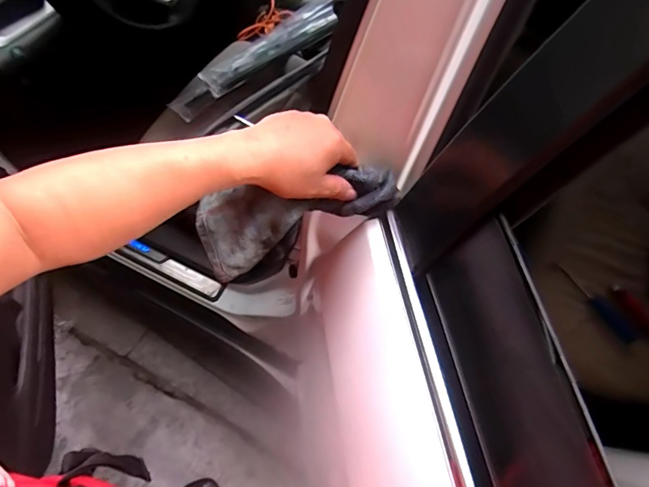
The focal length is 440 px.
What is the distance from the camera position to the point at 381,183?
0.47 m

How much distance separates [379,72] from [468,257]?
20.8cm

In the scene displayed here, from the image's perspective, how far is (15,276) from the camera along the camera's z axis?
36.2 centimetres

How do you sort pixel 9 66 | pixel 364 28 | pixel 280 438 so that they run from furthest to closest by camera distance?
pixel 280 438 > pixel 9 66 > pixel 364 28

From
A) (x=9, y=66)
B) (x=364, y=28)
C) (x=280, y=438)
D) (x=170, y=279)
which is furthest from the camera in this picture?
(x=280, y=438)

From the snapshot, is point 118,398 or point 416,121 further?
point 118,398

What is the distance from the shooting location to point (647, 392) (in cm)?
87.3

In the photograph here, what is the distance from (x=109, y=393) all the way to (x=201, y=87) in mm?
1041

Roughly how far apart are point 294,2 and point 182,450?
1.55 metres

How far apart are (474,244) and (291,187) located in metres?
0.17

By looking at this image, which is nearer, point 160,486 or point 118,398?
point 160,486

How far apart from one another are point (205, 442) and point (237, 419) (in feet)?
0.39

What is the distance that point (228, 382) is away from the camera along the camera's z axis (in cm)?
147.9

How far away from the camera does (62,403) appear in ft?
4.60

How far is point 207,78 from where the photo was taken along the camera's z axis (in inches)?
45.05

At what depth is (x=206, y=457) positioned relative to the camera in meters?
1.38

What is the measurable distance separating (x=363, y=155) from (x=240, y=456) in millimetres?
1218

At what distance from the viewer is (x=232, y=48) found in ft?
4.22

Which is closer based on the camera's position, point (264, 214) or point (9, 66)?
point (264, 214)

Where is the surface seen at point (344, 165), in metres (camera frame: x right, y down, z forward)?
(0.020, -0.083, 0.470)

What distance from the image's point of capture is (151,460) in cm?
134.8

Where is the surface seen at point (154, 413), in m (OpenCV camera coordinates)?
(-0.564, 0.562, 1.432)

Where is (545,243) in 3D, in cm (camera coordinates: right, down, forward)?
(44.2, 0.0, 91.4)
